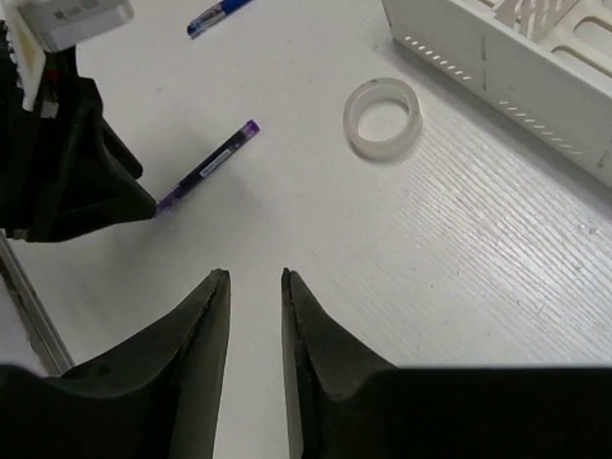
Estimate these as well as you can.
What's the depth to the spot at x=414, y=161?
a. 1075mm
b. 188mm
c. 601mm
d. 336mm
d
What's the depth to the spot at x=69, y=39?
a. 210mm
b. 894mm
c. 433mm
a
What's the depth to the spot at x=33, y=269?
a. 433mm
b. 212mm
a
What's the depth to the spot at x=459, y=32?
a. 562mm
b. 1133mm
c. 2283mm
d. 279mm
d
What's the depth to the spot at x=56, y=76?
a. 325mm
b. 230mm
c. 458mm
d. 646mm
b
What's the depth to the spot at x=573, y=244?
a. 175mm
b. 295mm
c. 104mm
b
